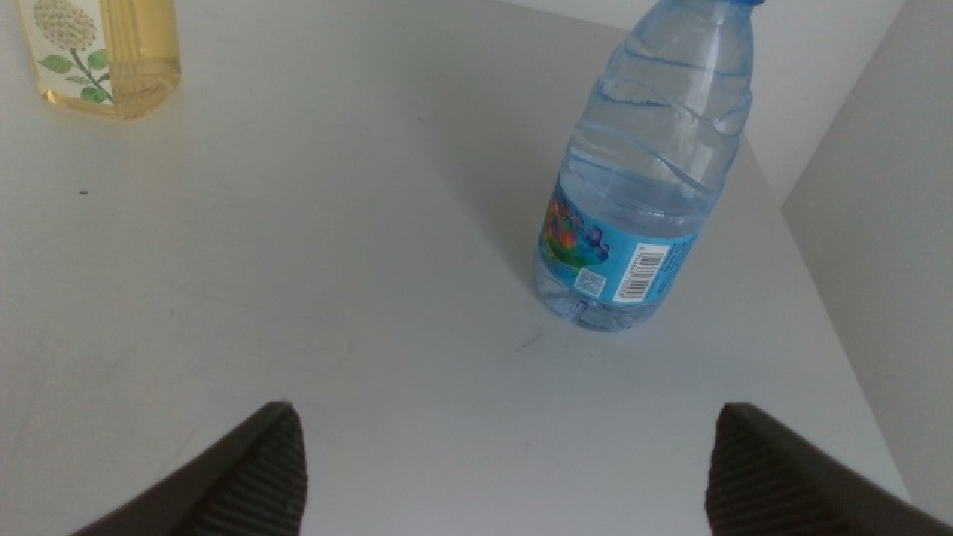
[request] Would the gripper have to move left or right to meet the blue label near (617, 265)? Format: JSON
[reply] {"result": "right"}
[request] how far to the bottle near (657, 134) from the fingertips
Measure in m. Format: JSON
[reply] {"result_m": 0.16}
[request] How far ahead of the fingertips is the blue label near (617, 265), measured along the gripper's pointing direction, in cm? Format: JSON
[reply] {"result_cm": 16}
